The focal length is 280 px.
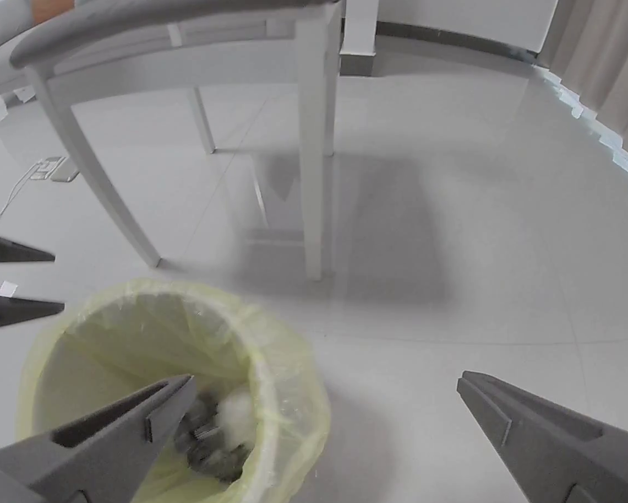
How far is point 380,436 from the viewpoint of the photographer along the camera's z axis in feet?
1.202

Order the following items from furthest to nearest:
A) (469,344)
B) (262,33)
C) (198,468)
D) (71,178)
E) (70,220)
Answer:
1. (71,178)
2. (70,220)
3. (469,344)
4. (198,468)
5. (262,33)

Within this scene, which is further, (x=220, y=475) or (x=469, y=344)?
(x=469, y=344)

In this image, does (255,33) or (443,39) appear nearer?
(255,33)

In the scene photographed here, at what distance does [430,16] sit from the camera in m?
1.277

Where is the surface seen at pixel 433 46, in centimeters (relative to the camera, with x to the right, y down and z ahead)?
(71.0, -121.9, 137.6)

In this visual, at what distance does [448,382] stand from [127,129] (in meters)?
1.194

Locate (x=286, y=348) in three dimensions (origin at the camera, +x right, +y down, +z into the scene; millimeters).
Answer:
(-22, 75, 216)

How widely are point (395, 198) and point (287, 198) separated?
24.8cm

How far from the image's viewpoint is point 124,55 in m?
0.213

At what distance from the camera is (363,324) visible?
0.468 m

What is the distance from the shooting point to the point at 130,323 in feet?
0.817

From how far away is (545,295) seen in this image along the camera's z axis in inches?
18.73

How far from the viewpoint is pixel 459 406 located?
0.380 metres

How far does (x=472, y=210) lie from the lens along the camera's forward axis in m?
0.610

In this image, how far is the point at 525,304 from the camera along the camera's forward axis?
46.9 cm

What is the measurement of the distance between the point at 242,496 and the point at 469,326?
0.441 m

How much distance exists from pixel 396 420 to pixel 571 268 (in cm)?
52.5

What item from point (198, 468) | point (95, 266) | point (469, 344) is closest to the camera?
point (198, 468)

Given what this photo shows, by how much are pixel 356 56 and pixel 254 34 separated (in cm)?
98.4

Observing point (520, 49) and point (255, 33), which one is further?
point (520, 49)

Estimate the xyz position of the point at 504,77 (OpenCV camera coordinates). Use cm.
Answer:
(99.9, -90.4, 115.7)

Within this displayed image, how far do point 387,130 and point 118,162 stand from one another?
833 millimetres
